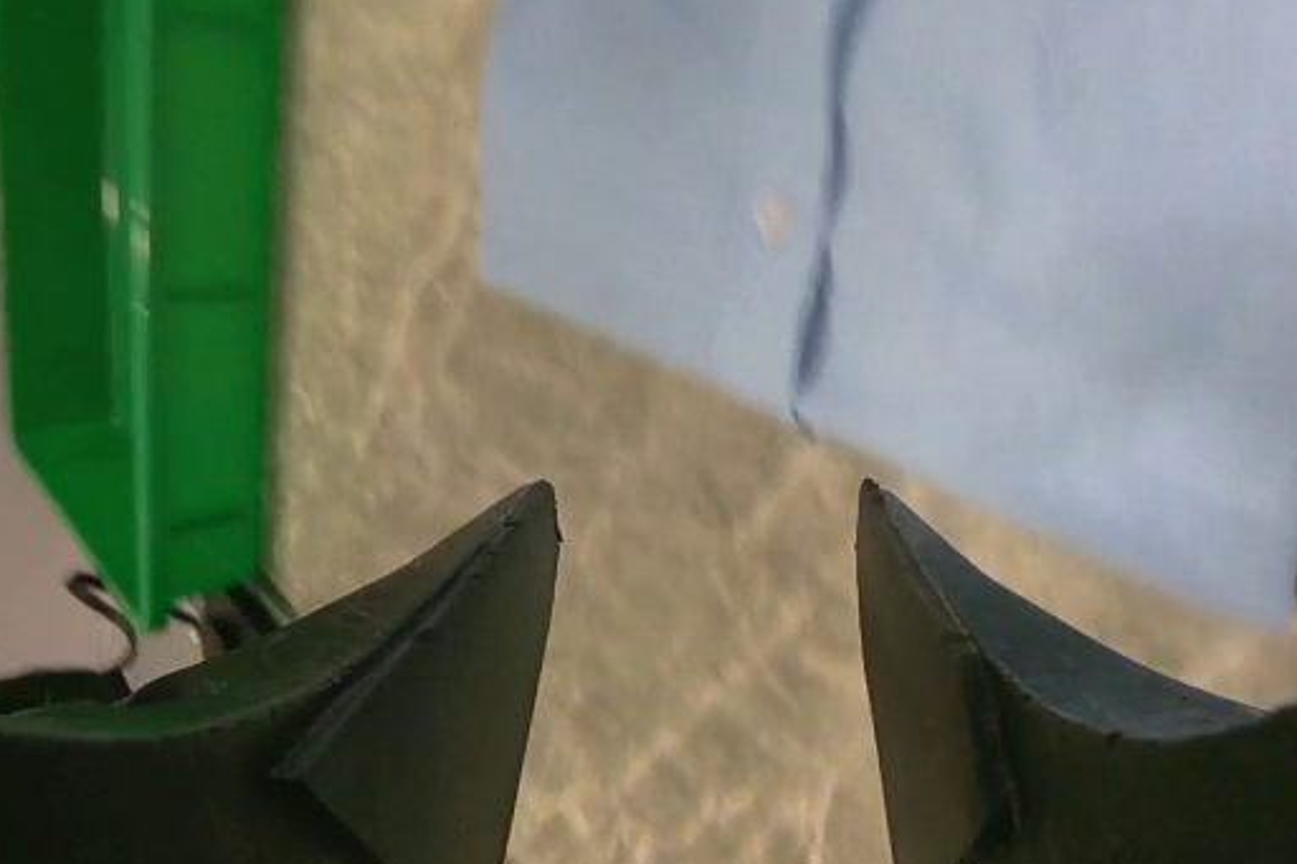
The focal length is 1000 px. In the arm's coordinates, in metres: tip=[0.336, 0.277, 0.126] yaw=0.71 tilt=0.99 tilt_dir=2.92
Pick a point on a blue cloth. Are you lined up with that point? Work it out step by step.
Blue cloth: pixel (1012, 127)
Going straight down, the gripper lands at: (998, 430)
Offset right in the image: about 0.001 m
Offset up in the image: about 0.064 m
Image right, in the arm's axes = (cos(yaw), sin(yaw)) = (cos(0.71), sin(0.71)) = (0.758, 0.652)
Image up, in the arm's axes = (-sin(yaw), cos(yaw)) = (-0.652, 0.758)
Move = offset right * image right + offset up * image up = 0.001 * (0.758, 0.652) + 0.064 * (-0.652, 0.758) = (-0.041, 0.049) m
Target = tip + move = (0.336, 0.277) + (-0.041, 0.049) = (0.295, 0.326) m
Distance to move = sqrt((-0.041)^2 + 0.049^2) = 0.064 m
Lined up (within 0.02 m)? 0.064 >= 0.02, so no
